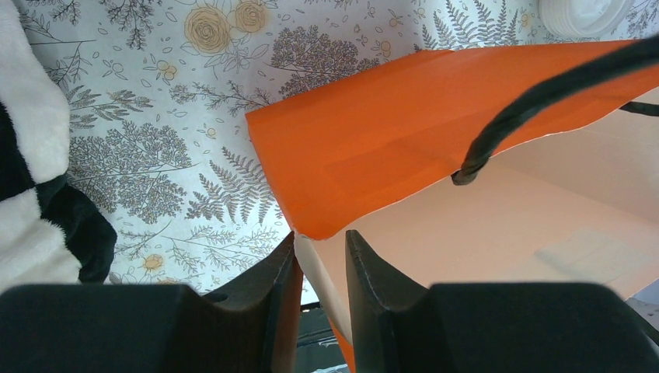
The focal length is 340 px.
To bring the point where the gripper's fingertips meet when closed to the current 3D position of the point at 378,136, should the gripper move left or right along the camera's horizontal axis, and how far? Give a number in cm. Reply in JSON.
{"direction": "right", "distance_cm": 2.7}

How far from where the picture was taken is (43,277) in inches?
9.83

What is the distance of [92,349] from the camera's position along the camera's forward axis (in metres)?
0.030

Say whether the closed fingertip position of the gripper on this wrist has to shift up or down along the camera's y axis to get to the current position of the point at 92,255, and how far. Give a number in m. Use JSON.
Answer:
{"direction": "down", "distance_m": 0.038}

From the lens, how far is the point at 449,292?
34 millimetres

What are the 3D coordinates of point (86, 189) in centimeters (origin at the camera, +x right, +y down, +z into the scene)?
(-23.7, -0.1, 32.1)

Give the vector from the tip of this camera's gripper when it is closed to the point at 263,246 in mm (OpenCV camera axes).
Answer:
(-79, 49, 253)

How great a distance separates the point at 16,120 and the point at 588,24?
551 millimetres

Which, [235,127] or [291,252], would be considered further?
[235,127]

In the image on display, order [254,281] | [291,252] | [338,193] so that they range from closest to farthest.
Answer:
[254,281] < [291,252] < [338,193]

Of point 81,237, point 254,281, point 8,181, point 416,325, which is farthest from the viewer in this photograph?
point 81,237

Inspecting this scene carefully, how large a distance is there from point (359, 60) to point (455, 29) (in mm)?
120

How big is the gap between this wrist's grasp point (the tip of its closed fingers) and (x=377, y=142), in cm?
5.4

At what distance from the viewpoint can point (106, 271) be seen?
0.306m

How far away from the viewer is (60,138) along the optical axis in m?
0.258

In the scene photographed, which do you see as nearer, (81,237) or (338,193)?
(338,193)

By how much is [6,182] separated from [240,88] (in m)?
0.193

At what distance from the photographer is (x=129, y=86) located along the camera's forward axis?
300 millimetres

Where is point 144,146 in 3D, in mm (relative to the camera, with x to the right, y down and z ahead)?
(-181, -42, 322)

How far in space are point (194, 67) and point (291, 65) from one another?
0.091 metres

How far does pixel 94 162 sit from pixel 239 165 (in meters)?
0.134

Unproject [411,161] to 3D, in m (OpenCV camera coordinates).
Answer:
(0.035, -0.013, 0.146)

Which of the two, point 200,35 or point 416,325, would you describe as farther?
point 200,35

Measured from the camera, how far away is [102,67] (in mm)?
289

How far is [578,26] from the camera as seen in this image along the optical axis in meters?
0.371

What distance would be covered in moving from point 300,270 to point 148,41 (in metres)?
0.276

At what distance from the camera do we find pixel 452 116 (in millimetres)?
176
